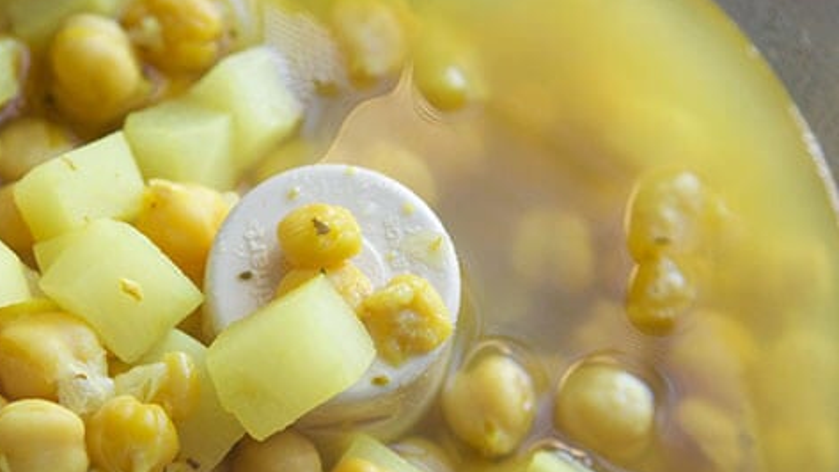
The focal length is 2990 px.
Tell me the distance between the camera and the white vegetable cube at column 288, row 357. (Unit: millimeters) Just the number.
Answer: 336
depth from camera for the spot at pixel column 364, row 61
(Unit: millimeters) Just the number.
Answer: 375
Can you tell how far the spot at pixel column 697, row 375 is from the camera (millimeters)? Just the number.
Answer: 359
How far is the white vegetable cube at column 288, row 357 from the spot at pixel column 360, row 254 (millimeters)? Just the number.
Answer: 23
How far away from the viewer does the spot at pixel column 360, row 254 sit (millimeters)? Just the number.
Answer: 353
